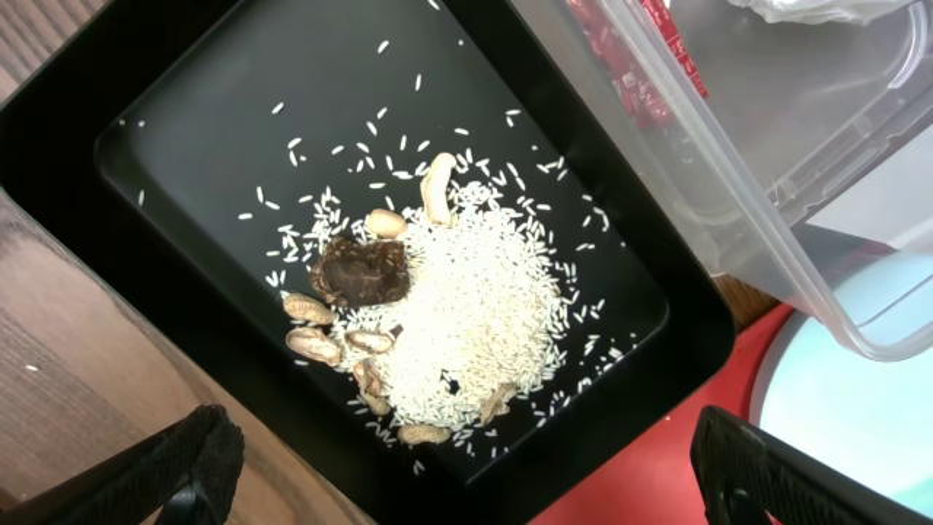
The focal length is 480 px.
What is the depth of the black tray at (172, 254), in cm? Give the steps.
Physical size ~ 18.8 cm
Edge pixels: (227, 387), (535, 42)
Size in the image = sqrt((535 - 227)**2 + (387 - 42)**2) = 462 px
Depth = focal length * physical size / size in the image = 480 * 18.8 / 462 = 19.5 cm
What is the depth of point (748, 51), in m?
0.223
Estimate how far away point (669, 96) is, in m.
0.126
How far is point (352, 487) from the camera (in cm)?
21.5
